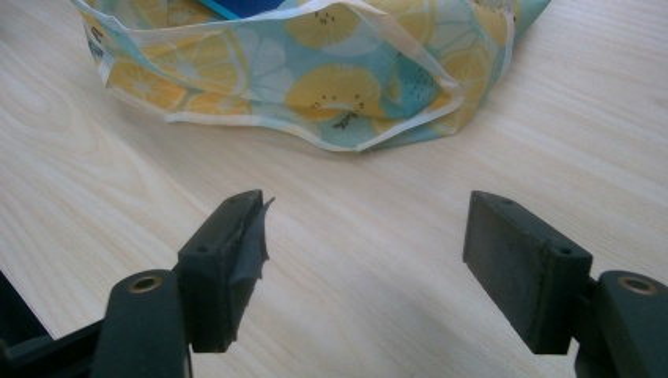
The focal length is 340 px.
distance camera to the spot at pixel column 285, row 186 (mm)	163
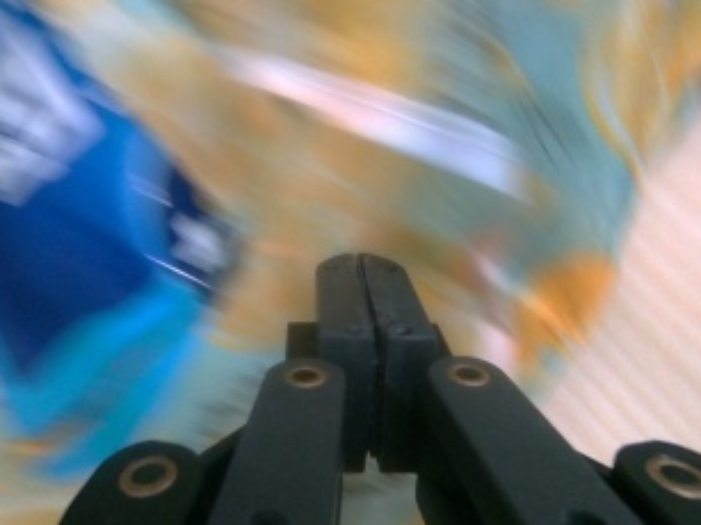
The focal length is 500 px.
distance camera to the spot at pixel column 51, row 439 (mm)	127
